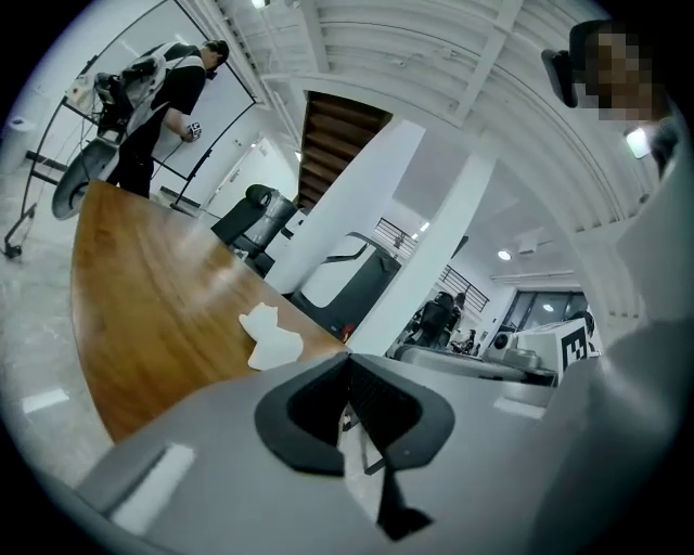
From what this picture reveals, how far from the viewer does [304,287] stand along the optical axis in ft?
5.339

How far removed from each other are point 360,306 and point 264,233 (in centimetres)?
177.8

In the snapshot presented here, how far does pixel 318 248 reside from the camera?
159.0 centimetres

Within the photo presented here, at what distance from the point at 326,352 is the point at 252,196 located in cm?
115.1

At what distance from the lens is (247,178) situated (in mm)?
2981

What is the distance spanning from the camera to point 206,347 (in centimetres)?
20.6

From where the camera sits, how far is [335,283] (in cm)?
149.1

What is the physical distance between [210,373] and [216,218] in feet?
13.360

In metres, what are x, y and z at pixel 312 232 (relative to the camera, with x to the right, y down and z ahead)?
(-0.289, -0.363, 1.355)

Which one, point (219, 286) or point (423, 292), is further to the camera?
point (423, 292)

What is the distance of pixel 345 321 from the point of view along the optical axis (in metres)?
1.435

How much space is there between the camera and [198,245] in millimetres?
472

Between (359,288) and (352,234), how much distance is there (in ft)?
1.802

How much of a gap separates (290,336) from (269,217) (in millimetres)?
2416

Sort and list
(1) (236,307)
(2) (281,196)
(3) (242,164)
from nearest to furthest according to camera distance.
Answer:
(1) (236,307) → (2) (281,196) → (3) (242,164)

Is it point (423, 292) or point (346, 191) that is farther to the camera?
point (346, 191)

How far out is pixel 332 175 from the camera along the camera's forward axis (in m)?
2.480

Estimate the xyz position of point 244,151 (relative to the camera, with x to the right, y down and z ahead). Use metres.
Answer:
(-2.058, -2.501, 2.510)

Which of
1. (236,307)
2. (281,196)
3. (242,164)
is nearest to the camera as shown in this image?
(236,307)

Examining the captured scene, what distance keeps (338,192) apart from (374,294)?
3.097 ft

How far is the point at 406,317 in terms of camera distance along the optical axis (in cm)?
95.8

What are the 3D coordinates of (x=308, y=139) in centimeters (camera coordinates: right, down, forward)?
(-62.0, -220.6, 217.2)

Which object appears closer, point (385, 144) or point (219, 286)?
point (219, 286)
